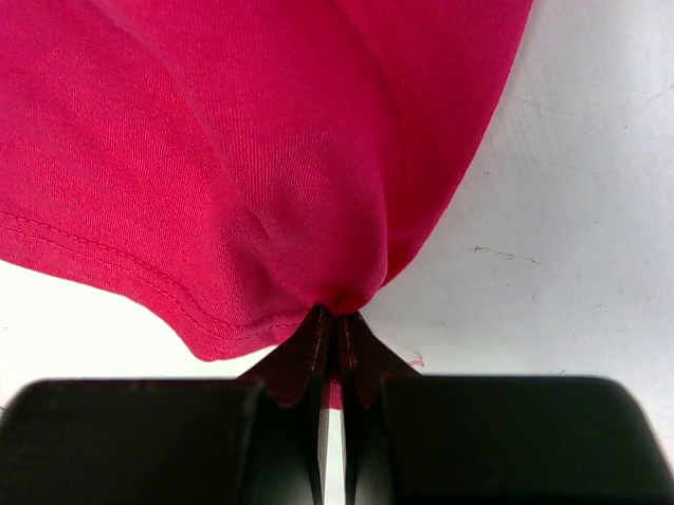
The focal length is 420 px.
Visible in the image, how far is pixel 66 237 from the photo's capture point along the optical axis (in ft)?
0.444

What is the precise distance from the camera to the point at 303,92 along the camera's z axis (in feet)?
0.307

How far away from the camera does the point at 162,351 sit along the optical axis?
0.179 meters

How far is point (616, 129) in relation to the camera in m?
0.095

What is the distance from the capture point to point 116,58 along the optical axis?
0.098 metres

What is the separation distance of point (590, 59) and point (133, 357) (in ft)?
0.645

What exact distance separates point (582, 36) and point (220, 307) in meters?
0.129

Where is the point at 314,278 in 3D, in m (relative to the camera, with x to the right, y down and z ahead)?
(-0.007, 0.008, 0.128)

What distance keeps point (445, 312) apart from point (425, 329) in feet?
0.038

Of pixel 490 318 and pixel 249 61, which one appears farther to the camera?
pixel 490 318

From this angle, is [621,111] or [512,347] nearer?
[621,111]

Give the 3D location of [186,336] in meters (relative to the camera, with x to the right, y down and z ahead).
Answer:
(-0.058, 0.033, 0.160)

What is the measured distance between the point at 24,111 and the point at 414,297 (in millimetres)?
124

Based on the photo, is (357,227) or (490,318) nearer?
(357,227)

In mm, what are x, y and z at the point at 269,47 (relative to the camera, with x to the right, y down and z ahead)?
(-14, -44, 88)

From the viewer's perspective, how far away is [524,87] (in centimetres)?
9.1

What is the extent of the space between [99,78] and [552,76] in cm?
10.6

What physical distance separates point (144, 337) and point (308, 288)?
87 millimetres

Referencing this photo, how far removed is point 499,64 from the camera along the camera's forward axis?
86 mm

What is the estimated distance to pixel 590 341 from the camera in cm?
14.6

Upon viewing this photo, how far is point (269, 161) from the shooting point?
104 mm

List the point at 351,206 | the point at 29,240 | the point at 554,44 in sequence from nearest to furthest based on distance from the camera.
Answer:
1. the point at 554,44
2. the point at 351,206
3. the point at 29,240

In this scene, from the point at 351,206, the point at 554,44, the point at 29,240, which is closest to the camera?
the point at 554,44
